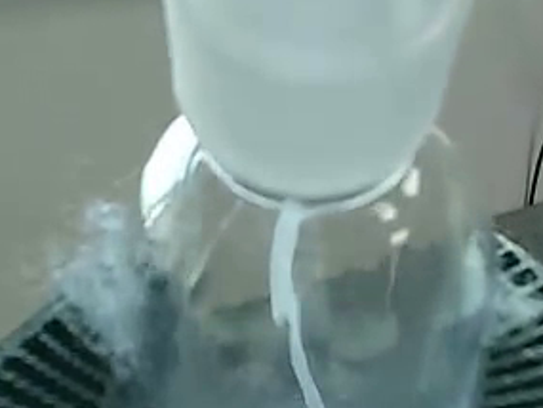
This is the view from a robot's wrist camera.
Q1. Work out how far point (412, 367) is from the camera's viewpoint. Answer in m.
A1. 0.107 metres

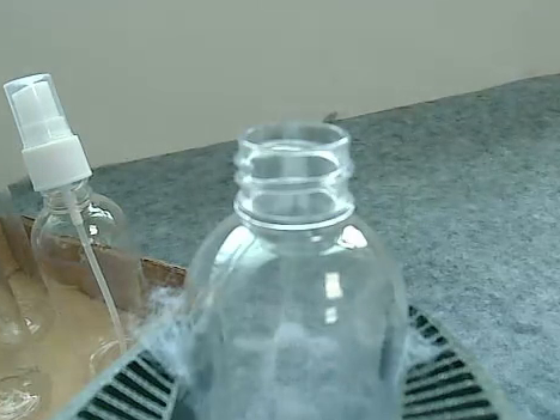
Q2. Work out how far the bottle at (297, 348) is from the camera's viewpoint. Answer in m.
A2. 0.100 metres

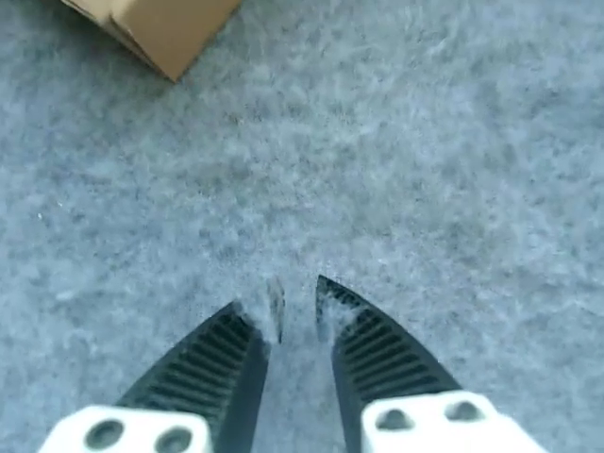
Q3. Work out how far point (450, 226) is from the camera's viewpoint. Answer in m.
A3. 0.132 metres

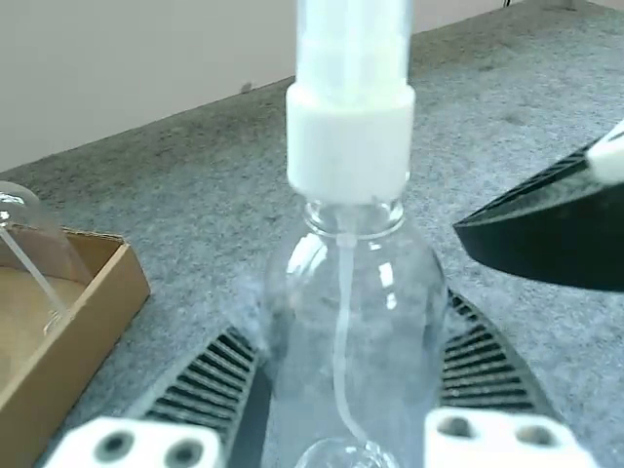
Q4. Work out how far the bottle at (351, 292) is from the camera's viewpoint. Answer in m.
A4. 0.094 metres

